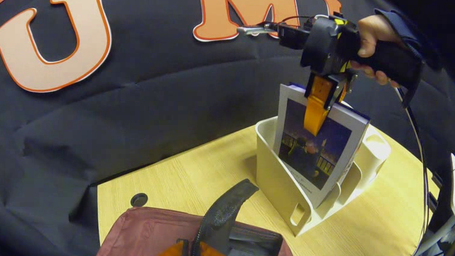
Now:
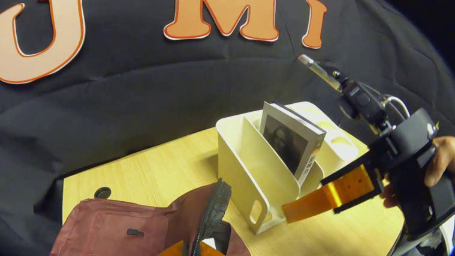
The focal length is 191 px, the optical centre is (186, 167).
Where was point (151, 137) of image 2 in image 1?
[186, 141]
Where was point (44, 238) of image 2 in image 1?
[79, 246]
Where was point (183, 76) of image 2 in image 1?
[215, 78]
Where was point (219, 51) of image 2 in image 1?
[249, 52]
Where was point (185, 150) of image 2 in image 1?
[220, 153]
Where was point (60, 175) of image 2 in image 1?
[93, 182]
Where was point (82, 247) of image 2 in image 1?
[128, 255]
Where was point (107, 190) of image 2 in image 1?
[144, 196]
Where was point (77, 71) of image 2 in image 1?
[106, 77]
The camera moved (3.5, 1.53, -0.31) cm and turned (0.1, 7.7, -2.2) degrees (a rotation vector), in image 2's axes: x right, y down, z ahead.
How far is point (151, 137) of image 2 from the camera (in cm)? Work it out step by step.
Same point in image 1: (186, 141)
Lens distortion: too large to triangulate
Estimated depth ≈ 61.2 cm
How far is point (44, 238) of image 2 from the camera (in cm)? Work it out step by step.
Same point in image 1: (79, 246)
Lens distortion: too large to triangulate
Estimated depth ≈ 42.0 cm
